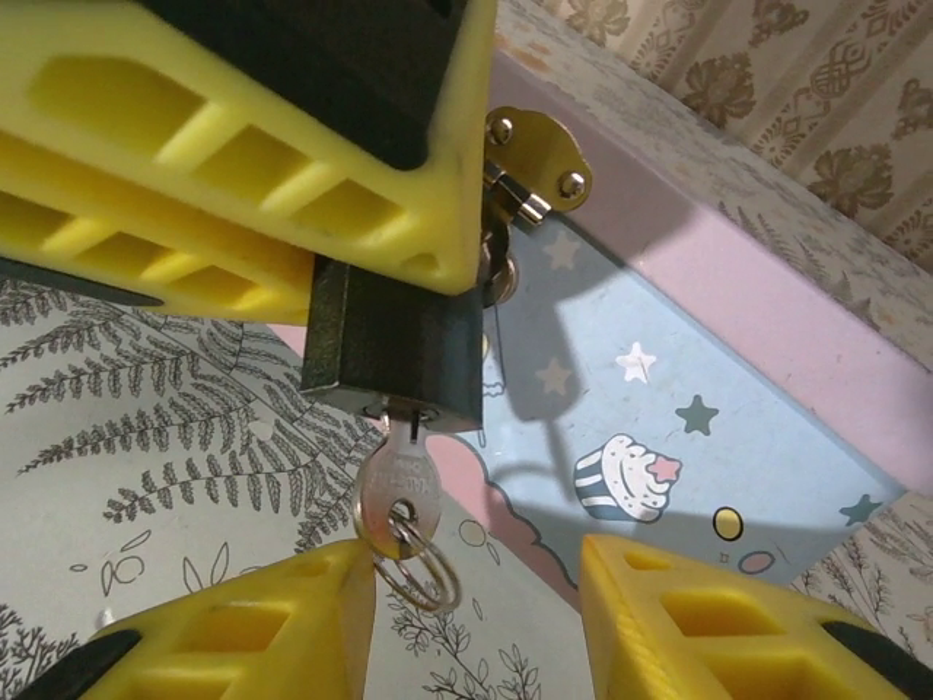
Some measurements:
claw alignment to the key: 1.2 cm left, 2.0 cm up
